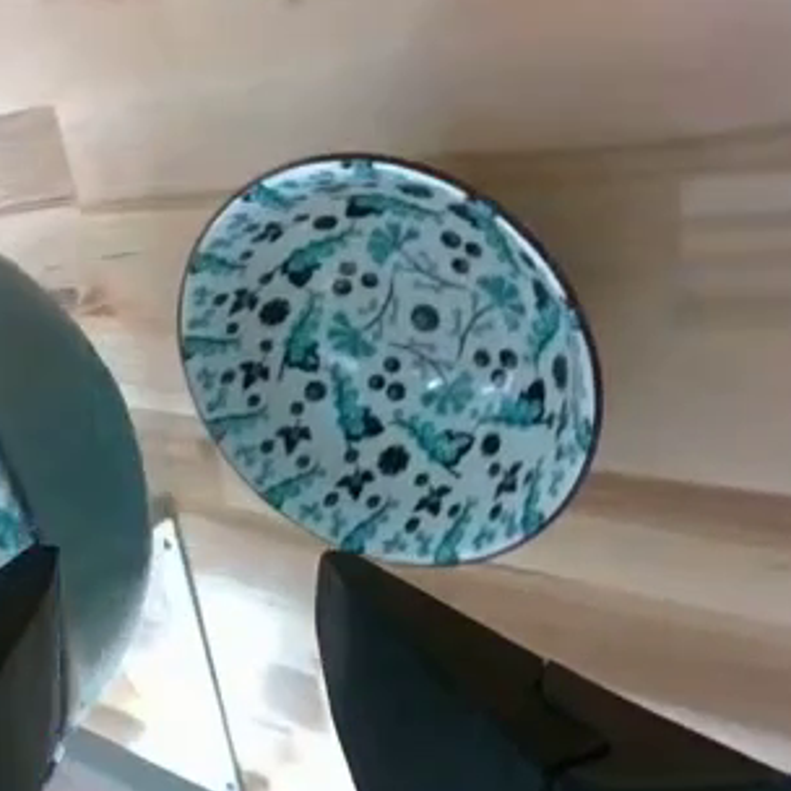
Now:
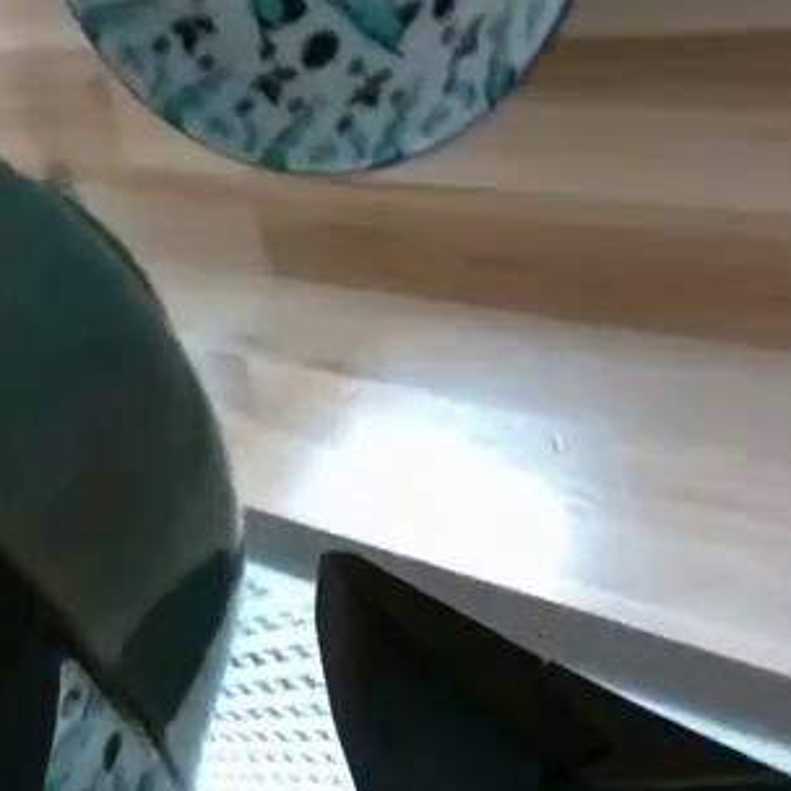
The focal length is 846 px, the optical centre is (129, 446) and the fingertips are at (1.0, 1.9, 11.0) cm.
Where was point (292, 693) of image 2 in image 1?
out of view
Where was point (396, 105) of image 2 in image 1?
[453, 517]
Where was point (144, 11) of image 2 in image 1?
[256, 422]
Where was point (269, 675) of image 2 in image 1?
out of view
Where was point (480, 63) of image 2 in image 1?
[518, 502]
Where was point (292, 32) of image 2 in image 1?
[372, 444]
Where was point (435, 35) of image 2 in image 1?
[484, 467]
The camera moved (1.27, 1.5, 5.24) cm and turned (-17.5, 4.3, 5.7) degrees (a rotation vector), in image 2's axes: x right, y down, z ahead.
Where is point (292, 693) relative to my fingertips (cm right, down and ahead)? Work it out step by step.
In image 1: out of view, so can't triangulate
Depth ≈ 22.6 cm
Right of the camera = (x − centre x) × depth / focal length = (292 − 129) × 22.6 / 846 = 4.4 cm
Down from the camera = (y − centre y) × depth / focal length = (693 − 446) × 22.6 / 846 = 6.6 cm
From the fingertips = (right, down, depth) − fingertips = (4.4, 6.6, 22.6) − (1.0, 1.9, 11.0) = (3.4, 4.7, 11.6) cm
Would closing now pinch that exact spot? no
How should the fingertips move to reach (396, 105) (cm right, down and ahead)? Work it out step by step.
In image 1: (453, 517)
Lens distortion: small
Without the rotation = (453, 517) rotated by (17.5, -4.3, -5.7) degrees = (382, 227)
Disparity in y = 227 − 105 = 122 px
Pixels from centre = 227 − 446 = -219 px
Depth = (focal length × move down − pixels from centre × move ahead) / disparity = (846 × 1.5 − (-219) × 5.24) / 122 = (1269 − (-1147.56)) / 122 = 2416.56 / 122 = 19.8 cm
Right of the camera = (x − centre x) × depth / focal length = (396 − 129) × 19.8 / 846 = 6.2 cm
Down from the camera = (y − centre y) × depth / focal length = (105 − 446) × 19.8 / 846 = -8.0 cm
From the fingertips = (right, down, depth) − fingertips = (6.2, -8.0, 19.8) − (1.0, 1.9, 11.0) = (5.2, -9.9, 8.8) cm
Would closing now pinch that exact spot? no
